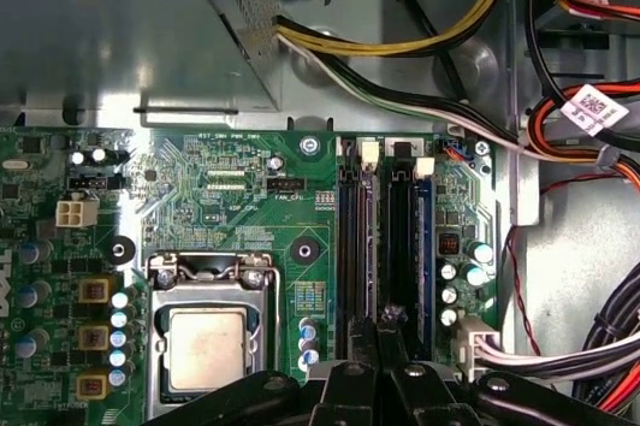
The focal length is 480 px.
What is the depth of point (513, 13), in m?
0.217
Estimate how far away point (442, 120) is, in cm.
20.5
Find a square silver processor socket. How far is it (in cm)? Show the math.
Position in the image: (205, 360)
Endpoints: (167, 350), (246, 350)
Span in pixels = 246 - 167 = 79 px
True span ≈ 3.1 cm
Distance = focal length * true span / span in pixels = 480 * 3.1 / 79 = 18.8 cm
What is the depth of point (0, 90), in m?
0.163
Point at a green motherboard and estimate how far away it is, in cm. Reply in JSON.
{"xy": [98, 231], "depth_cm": 19.3}
